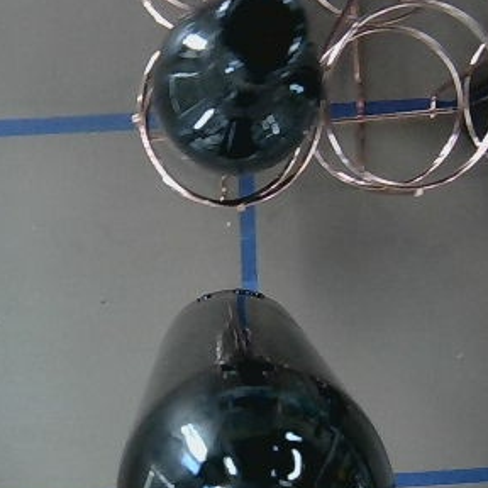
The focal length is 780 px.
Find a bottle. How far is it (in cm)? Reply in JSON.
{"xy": [226, 48], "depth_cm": 22.6}
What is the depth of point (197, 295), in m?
0.494
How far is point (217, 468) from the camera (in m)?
0.182
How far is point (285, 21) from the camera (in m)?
0.225
